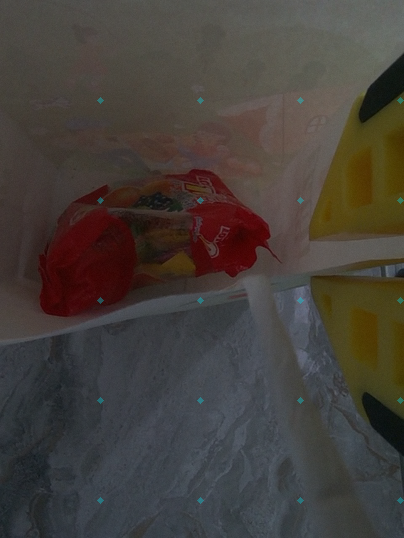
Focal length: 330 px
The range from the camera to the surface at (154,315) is 12.6 inches.
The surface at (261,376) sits 12.6 inches from the camera.
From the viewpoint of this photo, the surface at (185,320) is 12.6 inches away.
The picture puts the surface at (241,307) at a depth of 12.9 inches.
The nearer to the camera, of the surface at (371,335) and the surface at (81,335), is the surface at (371,335).
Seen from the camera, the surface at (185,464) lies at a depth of 12.0 inches.
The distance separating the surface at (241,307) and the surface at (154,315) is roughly 3.4 inches.
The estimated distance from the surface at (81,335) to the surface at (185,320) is 3.9 inches.
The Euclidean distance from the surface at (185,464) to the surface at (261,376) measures 4.3 inches.
